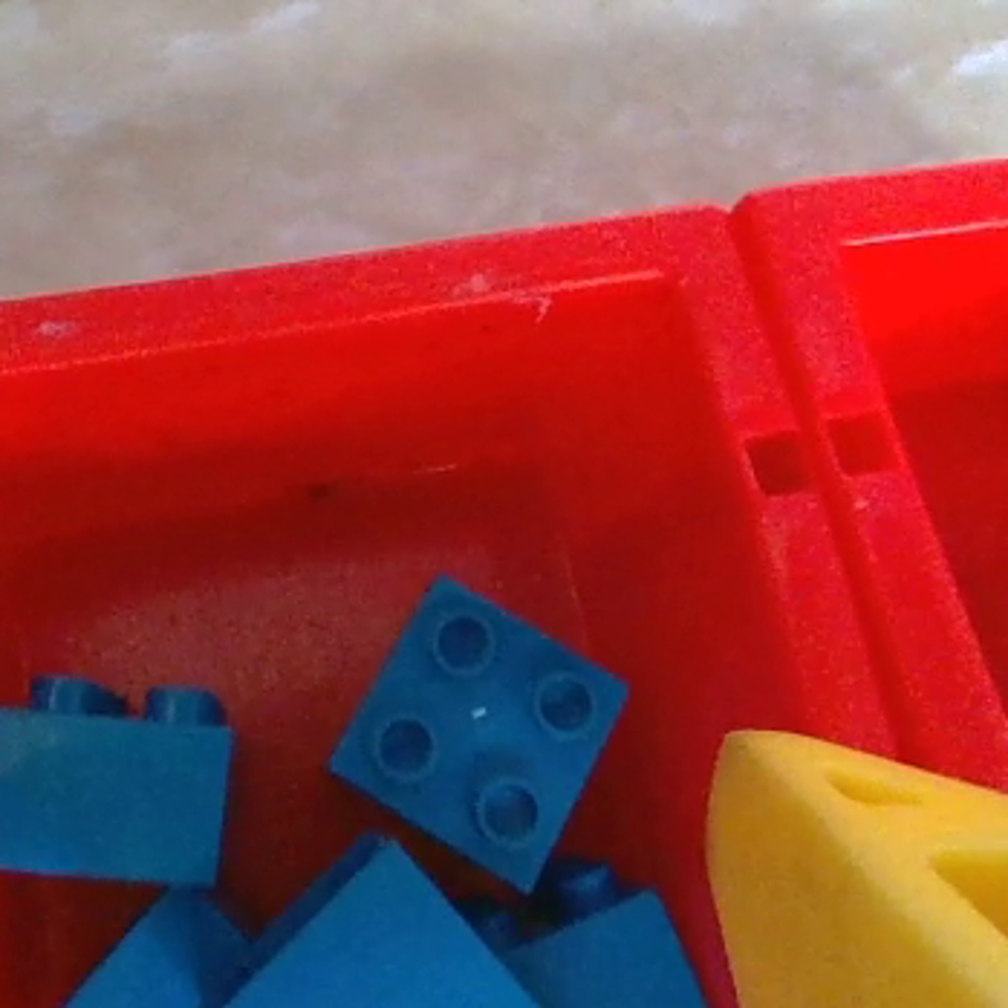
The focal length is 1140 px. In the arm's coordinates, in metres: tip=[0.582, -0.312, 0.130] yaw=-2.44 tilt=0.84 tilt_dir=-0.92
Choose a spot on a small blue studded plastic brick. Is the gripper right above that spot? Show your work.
Small blue studded plastic brick: pixel (177, 960)
Going straight down, the gripper lands at: (302, 809)
Gap right in the image: about -0.018 m
Gap up in the image: about -0.019 m
Image right, in the arm's axes = (cos(yaw), sin(yaw)) = (cos(-2.44), sin(-2.44)) = (-0.764, -0.645)
Image up, in the arm's axes = (-sin(yaw), cos(yaw)) = (0.645, -0.764)
Move = gap right * image right + gap up * image up = -0.018 * (-0.764, -0.645) + (-0.019) * (0.645, -0.764) = (0.001, 0.026) m
Target = tip + move = (0.582, -0.312) + (0.001, 0.026) = (0.583, -0.286) m
Length of the move = sqrt(0.001^2 + 0.026^2) = 0.026 m
Lined up (within 0.02 m)? 0.026 >= 0.02, so no
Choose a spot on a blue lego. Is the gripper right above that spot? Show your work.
Blue lego: pixel (480, 729)
Going straight down, the gripper lands at: (302, 809)
Gap right in the image: about 0.023 m
Gap up in the image: about 0.010 m
Image right, in the arm's axes = (cos(yaw), sin(yaw)) = (cos(-2.44), sin(-2.44)) = (-0.764, -0.645)
Image up, in the arm's axes = (-sin(yaw), cos(yaw)) = (0.645, -0.764)
Move = gap right * image right + gap up * image up = 0.023 * (-0.764, -0.645) + 0.010 * (0.645, -0.764) = (-0.011, -0.022) m
Target = tip + move = (0.582, -0.312) + (-0.011, -0.022) = (0.571, -0.334) m
Length of the move = sqrt((-0.011)^2 + (-0.022)^2) = 0.025 m
Lined up (within 0.02 m)? 0.025 >= 0.02, so no
